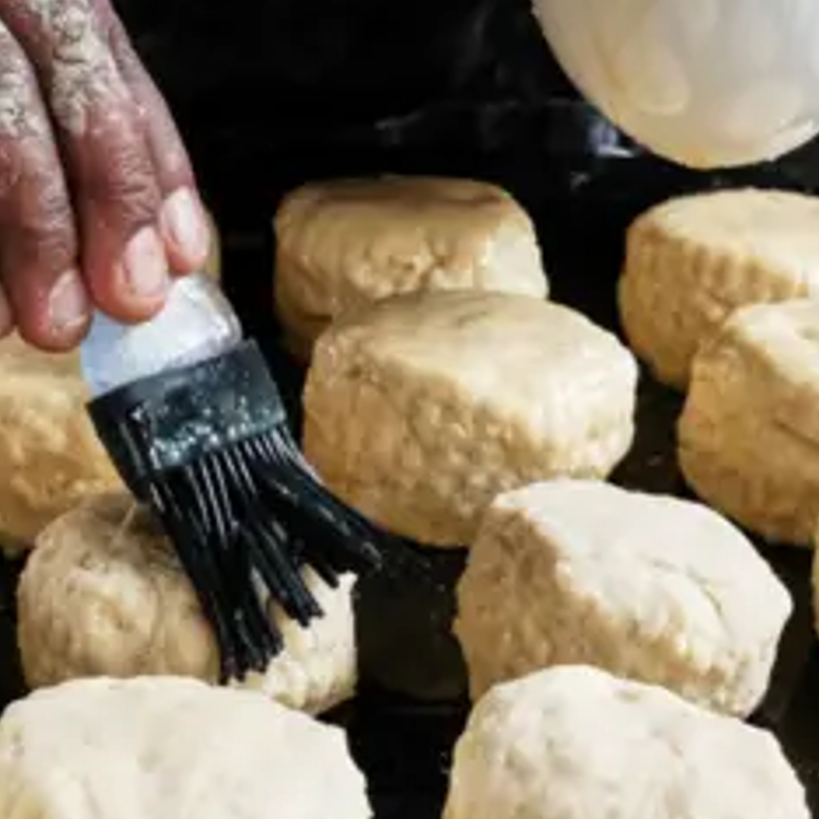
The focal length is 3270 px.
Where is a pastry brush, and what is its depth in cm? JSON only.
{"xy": [222, 470], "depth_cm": 64.6}
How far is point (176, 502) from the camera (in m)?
0.64
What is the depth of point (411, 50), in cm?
86.2
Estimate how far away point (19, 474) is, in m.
0.71
